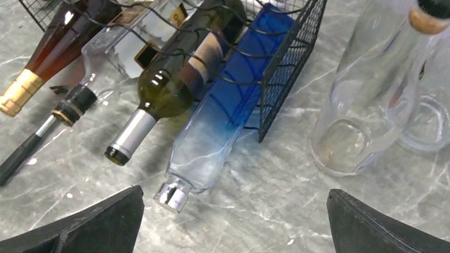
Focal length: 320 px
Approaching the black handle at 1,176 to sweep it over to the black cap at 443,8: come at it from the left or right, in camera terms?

left

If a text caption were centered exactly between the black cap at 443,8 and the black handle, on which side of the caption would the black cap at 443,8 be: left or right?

right

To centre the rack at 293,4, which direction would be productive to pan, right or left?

right

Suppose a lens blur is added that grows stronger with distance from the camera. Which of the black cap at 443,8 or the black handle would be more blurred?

the black handle

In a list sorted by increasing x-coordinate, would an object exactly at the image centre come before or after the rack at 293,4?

before

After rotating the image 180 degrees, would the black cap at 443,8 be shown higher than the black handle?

no

